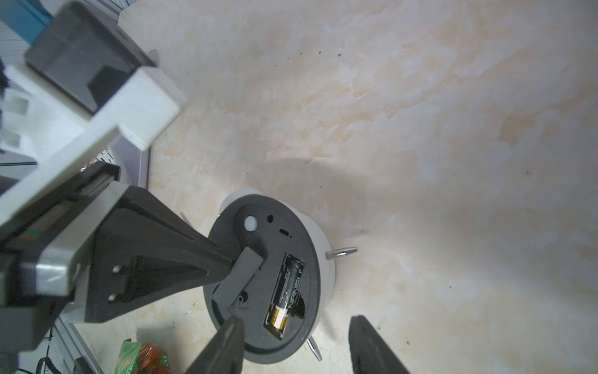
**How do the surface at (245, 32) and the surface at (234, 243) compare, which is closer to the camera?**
The surface at (234, 243)

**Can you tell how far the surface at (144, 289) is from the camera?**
12.5 centimeters

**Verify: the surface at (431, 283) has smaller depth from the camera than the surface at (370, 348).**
No

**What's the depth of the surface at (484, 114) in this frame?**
14.0 centimeters

